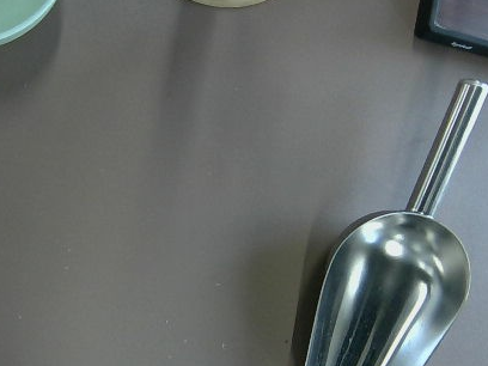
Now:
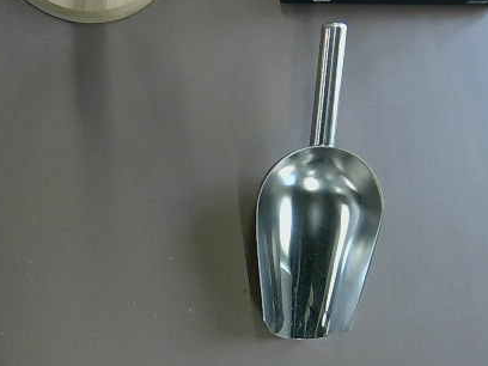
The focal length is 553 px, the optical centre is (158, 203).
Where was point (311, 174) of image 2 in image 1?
[397, 238]
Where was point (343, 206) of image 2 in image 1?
[422, 284]
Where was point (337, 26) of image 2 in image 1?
[479, 86]
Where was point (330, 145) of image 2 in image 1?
[430, 216]
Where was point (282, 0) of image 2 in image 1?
[417, 34]
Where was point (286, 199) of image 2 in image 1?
[361, 257]
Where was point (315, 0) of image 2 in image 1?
[453, 44]
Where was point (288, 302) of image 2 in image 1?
[331, 365]
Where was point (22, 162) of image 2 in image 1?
[88, 138]
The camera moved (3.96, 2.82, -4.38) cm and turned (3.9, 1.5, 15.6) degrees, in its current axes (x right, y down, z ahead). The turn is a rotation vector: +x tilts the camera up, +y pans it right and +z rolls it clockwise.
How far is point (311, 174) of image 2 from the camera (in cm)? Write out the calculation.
Match in image 1: (397, 238)
Lens distortion: small
With the camera's turn undone = (397, 238) rotated by (-3.9, -1.5, -15.6) degrees = (386, 212)
Disparity in x = 386 - 311 = 75 px
Pixels from centre = 386 - 158 = 228 px
Depth = (focal length * move right - pixels from centre * move ahead) / disparity = (553 * 3.96 - 228 * (-4.38)) / 75 = (2189.88 - (-998.64)) / 75 = 3188.52 / 75 = 42.5 cm
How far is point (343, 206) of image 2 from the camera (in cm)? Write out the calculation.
Match in image 1: (422, 284)
Lens distortion: small
With the camera's turn undone = (422, 284) rotated by (-3.9, -1.5, -15.6) degrees = (424, 249)
Disparity in x = 424 - 343 = 81 px
Pixels from centre = 424 - 158 = 266 px
Depth = (focal length * move right - pixels from centre * move ahead) / disparity = (553 * 3.96 - 266 * (-4.38)) / 81 = (2189.88 - (-1165.08)) / 81 = 3354.96 / 81 = 41.4 cm
